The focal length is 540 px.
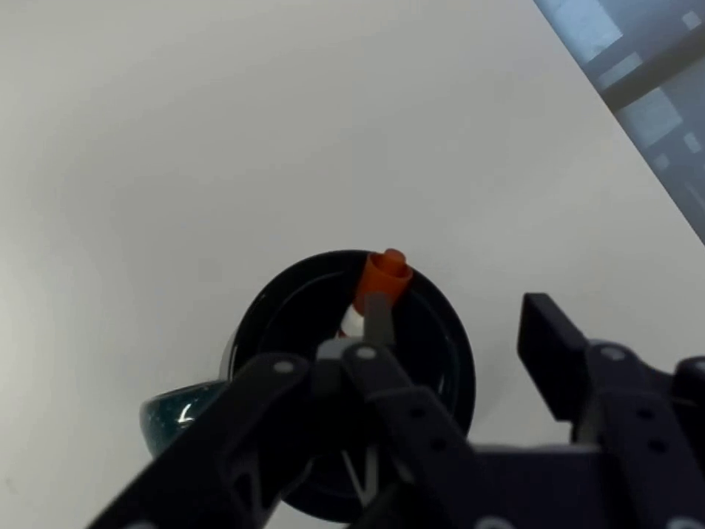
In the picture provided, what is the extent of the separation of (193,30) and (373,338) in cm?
26.0

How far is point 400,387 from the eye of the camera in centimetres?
10.7

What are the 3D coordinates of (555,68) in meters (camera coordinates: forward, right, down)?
(0.401, 0.150, -0.145)

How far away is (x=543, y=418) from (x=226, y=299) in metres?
0.209

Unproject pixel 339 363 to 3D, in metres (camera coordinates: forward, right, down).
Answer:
(0.129, -0.003, 0.024)

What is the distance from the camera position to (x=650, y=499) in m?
0.074

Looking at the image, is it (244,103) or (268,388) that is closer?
(268,388)

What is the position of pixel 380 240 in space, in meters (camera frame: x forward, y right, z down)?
(0.329, 0.017, -0.014)

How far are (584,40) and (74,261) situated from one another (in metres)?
1.466

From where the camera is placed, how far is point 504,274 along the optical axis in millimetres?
353

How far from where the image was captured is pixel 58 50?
29.1 cm

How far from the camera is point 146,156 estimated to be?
295 millimetres

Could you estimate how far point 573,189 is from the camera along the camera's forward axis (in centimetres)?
38.5

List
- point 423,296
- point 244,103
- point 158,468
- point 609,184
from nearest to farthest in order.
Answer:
point 158,468 < point 423,296 < point 244,103 < point 609,184

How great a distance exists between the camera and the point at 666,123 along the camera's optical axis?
1.431 m

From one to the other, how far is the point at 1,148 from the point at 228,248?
4.76 inches

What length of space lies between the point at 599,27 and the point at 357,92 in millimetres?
1338

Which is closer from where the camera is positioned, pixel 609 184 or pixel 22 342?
pixel 22 342

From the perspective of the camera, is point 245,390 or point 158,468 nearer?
point 158,468

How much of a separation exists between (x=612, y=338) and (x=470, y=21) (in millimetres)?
242

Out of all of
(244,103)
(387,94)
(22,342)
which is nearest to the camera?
(22,342)

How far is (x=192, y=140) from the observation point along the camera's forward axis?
305 millimetres

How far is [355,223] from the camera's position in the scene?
0.326 meters
